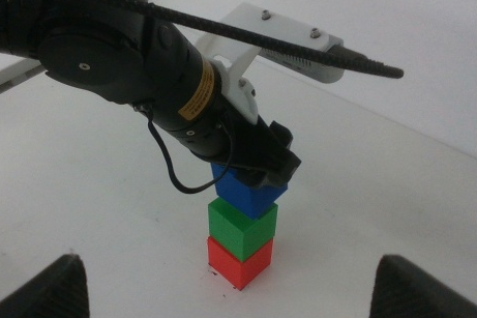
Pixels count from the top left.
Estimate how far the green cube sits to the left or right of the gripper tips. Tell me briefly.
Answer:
Looks like 0.027 meters to the right.
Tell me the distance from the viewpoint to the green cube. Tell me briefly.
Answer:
Roughly 0.440 meters.
